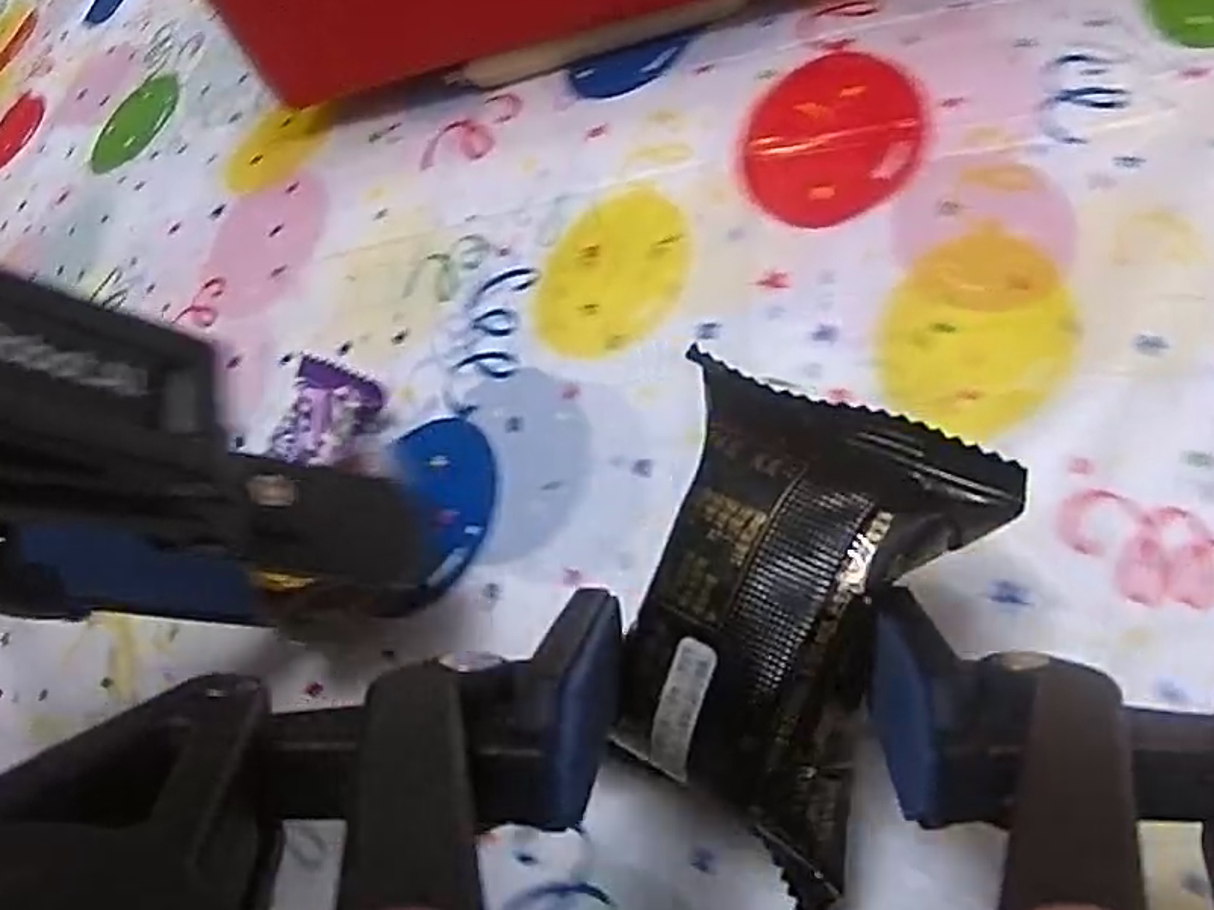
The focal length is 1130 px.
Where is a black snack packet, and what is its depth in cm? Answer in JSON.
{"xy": [815, 504], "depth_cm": 13.8}
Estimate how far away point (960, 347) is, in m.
0.209
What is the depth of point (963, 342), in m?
0.209
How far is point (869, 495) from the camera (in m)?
0.135
